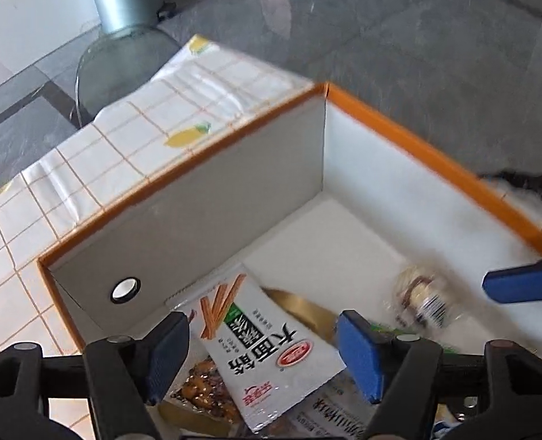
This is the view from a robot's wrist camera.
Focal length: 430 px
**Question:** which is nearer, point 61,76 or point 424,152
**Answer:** Point 424,152.

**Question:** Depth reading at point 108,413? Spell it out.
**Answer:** Three inches.

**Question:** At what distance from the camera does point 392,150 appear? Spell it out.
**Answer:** Eleven inches.

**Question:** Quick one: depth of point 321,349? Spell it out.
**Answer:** Nine inches.

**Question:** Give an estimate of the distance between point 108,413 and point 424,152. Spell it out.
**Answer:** Nine inches.

